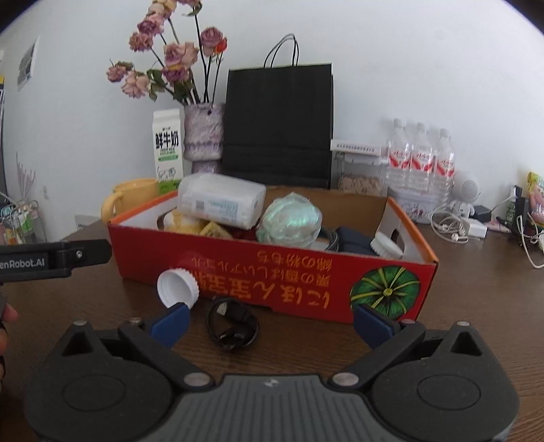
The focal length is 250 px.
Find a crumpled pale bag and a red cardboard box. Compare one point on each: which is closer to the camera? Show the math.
Crumpled pale bag: pixel (289, 221), depth ≈ 24.1 cm
Red cardboard box: pixel (272, 282), depth ≈ 20.9 cm
Compare the depths: 20.9 < 24.1
Closer to the camera: red cardboard box
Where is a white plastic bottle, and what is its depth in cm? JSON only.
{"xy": [221, 202], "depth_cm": 24.4}
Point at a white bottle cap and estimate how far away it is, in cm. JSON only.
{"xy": [177, 287], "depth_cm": 21.9}
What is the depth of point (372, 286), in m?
0.186
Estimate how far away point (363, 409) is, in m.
0.044
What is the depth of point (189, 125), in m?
0.552
